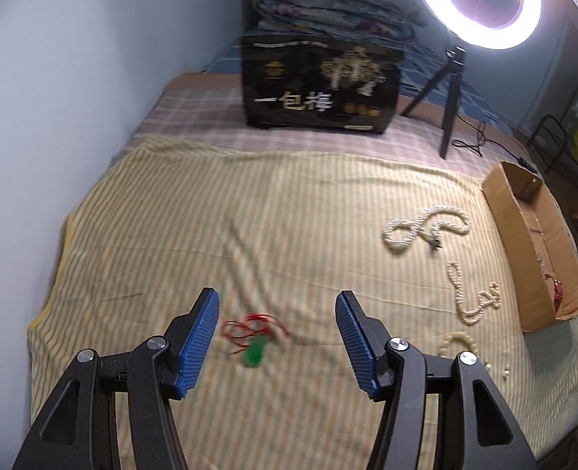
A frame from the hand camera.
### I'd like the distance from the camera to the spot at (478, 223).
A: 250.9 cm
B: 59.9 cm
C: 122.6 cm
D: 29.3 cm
D

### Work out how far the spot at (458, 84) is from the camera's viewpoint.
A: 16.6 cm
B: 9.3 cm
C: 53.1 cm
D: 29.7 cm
D

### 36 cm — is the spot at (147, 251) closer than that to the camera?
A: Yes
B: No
A

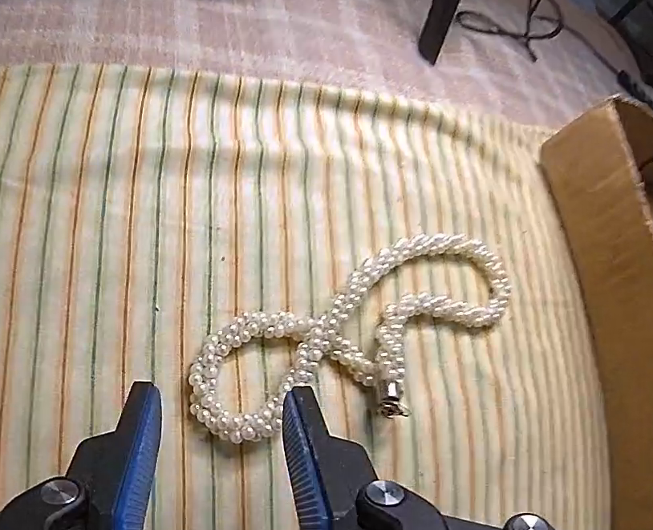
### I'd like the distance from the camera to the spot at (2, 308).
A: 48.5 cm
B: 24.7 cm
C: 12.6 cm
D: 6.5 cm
C

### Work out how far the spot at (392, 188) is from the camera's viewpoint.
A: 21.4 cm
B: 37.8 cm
A

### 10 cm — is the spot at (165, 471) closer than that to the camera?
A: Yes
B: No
B

